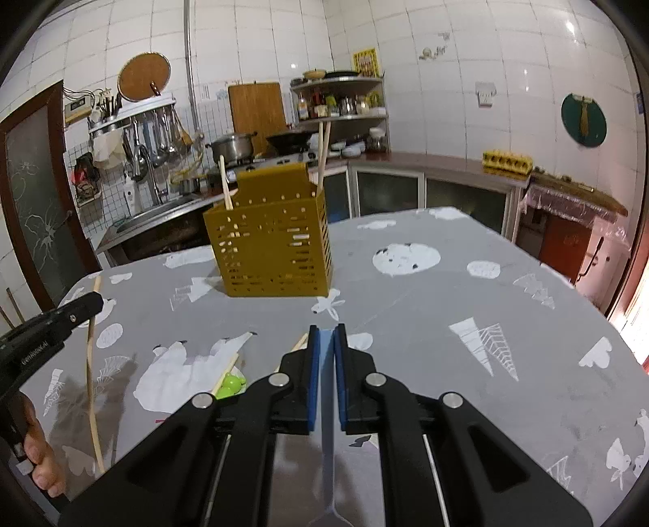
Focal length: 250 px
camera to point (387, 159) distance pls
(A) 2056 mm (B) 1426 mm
B

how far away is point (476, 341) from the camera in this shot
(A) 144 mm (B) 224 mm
B

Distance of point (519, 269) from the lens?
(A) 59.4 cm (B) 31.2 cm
B

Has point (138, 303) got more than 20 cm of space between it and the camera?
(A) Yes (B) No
A

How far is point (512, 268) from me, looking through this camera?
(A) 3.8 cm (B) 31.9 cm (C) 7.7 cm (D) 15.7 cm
B

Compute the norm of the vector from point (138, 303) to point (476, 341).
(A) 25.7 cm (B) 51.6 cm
B

